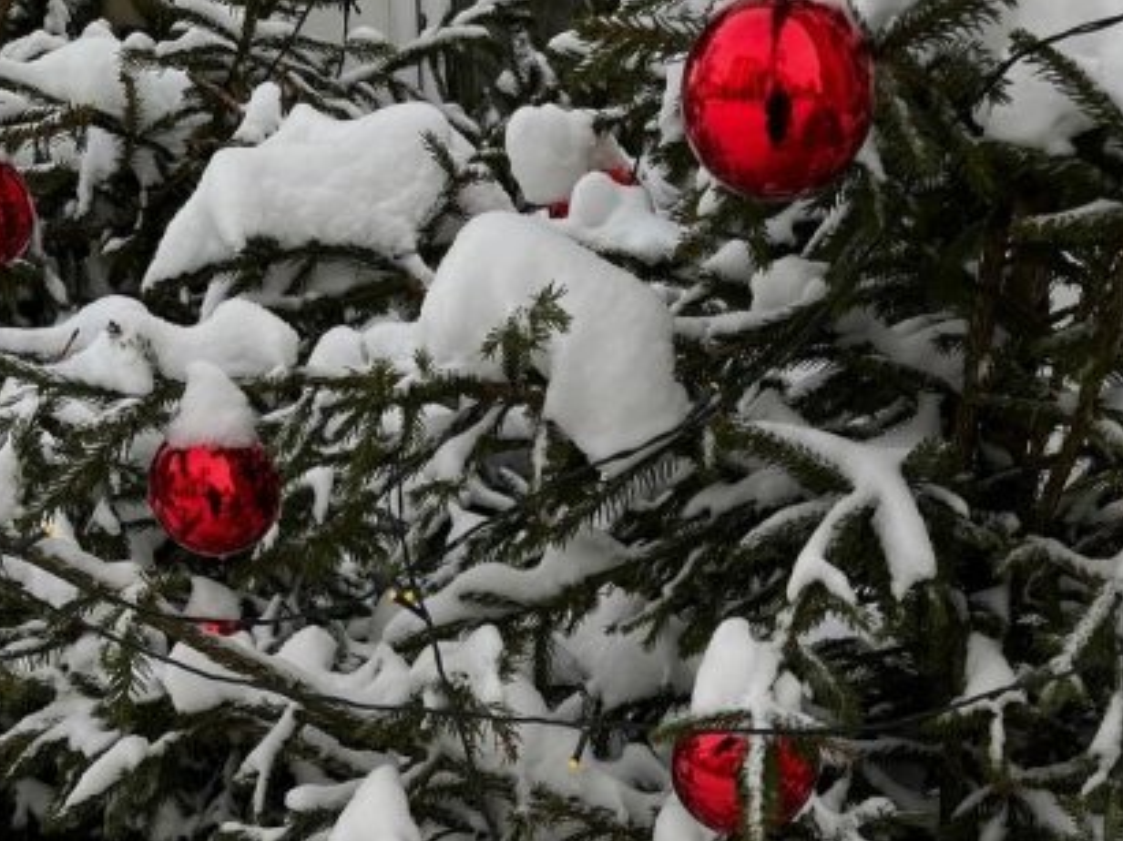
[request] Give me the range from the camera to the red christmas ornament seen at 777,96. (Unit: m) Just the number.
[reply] 0.721
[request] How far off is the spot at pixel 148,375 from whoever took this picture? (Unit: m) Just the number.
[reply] 1.026
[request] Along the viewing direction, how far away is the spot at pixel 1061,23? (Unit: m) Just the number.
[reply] 0.813
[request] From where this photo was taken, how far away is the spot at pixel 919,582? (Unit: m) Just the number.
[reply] 0.875
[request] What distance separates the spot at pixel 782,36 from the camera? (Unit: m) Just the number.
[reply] 0.717
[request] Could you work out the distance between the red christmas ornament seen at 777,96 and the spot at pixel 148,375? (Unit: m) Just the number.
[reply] 0.456
